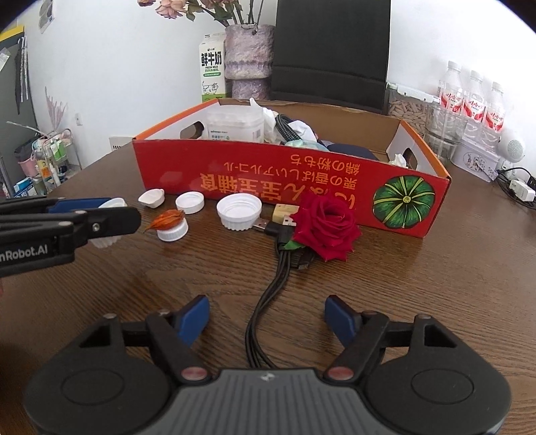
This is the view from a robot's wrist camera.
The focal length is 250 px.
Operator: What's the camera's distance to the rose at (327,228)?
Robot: roughly 0.184 m
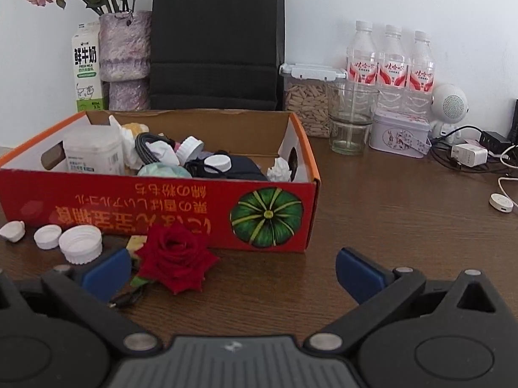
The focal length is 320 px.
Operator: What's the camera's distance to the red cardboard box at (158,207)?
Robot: roughly 0.259 m
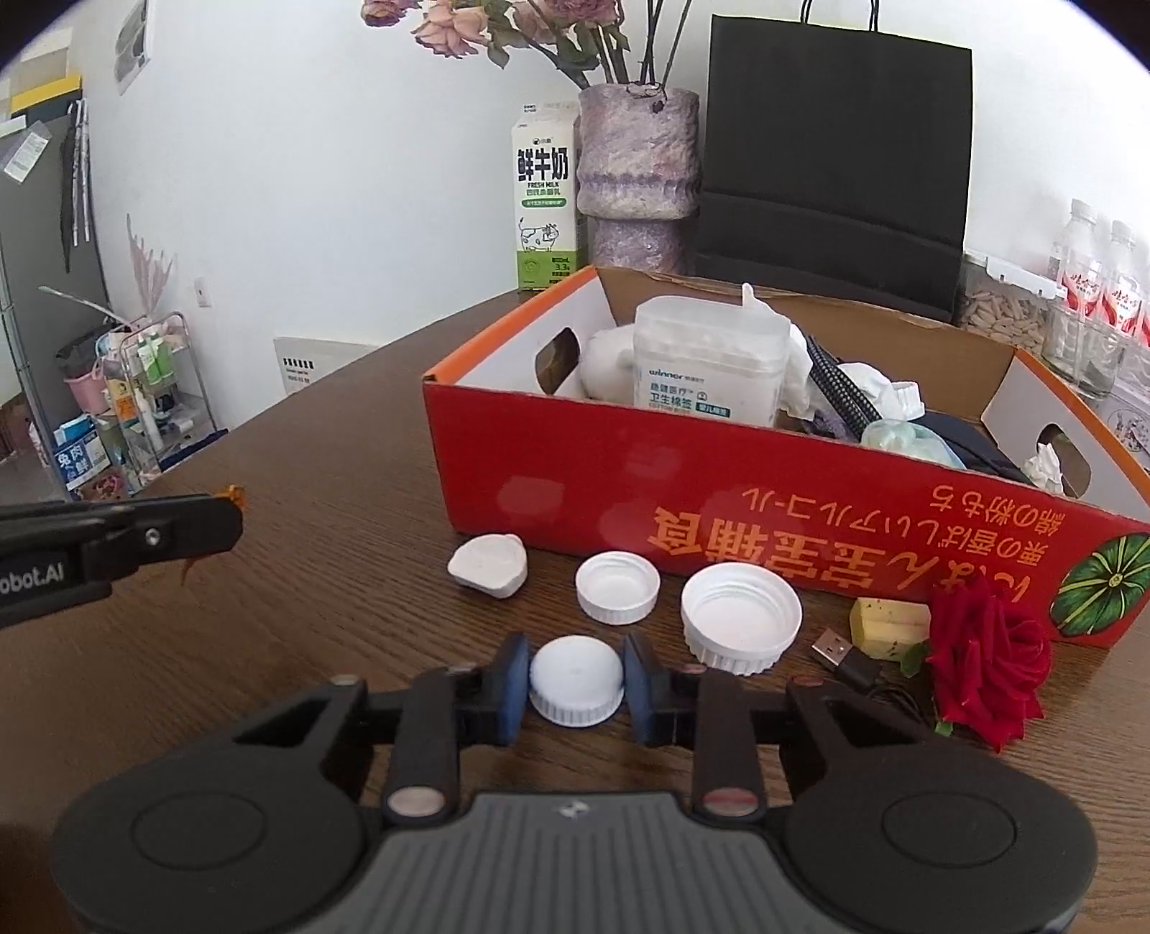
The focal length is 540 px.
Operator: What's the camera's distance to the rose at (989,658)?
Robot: roughly 0.125 m
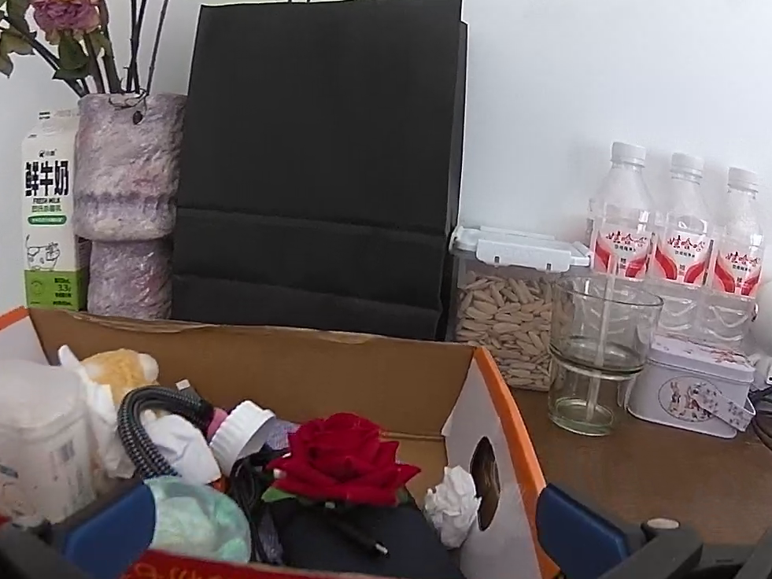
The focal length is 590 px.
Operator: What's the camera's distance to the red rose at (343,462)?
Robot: roughly 0.232 m
